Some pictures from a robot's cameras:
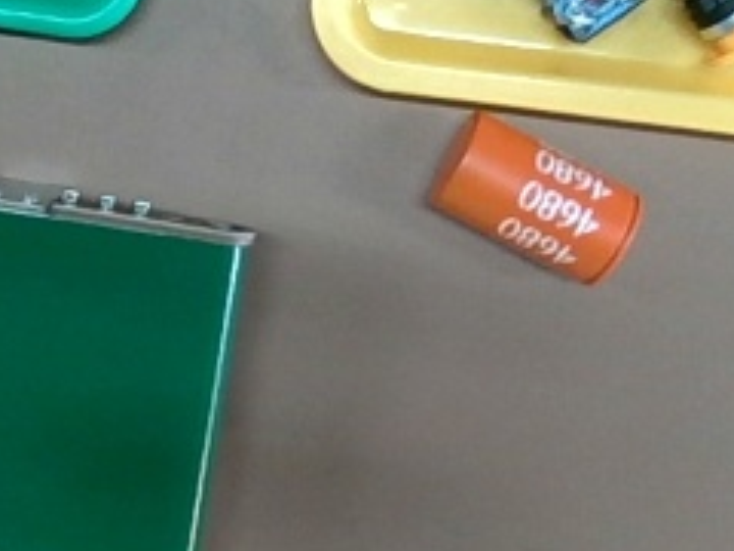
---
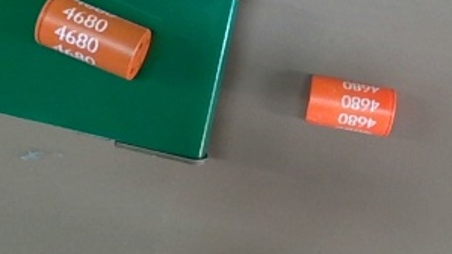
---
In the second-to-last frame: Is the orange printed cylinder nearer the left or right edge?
Right.
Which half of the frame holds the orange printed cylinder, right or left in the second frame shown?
Left.
